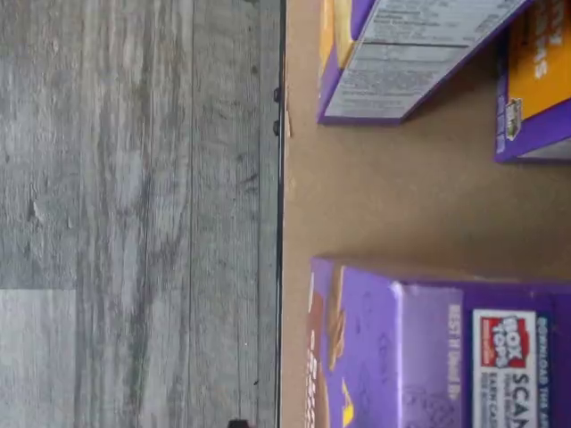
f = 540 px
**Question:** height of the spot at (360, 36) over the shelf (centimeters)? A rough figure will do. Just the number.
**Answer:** 13

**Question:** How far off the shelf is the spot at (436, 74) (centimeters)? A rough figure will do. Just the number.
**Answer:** 9

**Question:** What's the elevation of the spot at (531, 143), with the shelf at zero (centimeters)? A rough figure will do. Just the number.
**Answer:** 4

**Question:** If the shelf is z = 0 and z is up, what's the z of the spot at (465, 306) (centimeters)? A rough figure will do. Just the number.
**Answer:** 20

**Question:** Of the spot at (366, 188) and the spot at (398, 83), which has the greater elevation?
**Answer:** spot at (398, 83)

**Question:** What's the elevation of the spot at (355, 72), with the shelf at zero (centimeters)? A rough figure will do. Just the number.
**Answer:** 10

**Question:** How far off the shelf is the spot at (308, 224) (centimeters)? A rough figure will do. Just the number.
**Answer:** 0

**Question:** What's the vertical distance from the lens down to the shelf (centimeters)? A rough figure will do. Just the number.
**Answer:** 31

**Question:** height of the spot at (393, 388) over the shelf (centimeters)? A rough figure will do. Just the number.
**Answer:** 20

